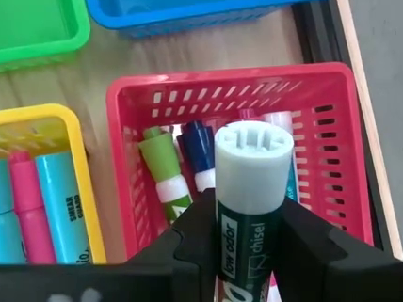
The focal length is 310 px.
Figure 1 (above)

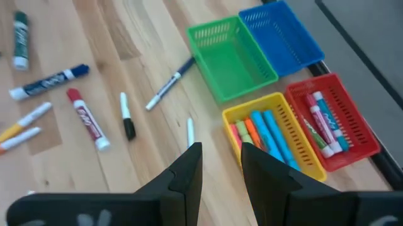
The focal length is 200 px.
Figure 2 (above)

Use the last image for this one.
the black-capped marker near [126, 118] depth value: 33.9 cm
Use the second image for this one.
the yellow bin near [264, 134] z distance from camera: 33.8 cm
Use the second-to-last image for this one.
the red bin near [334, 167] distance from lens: 15.8 cm
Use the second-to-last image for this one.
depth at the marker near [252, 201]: 7.2 cm
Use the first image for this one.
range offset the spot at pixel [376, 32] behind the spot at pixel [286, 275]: 111.4 cm
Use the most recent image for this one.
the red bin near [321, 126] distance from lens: 37.9 cm
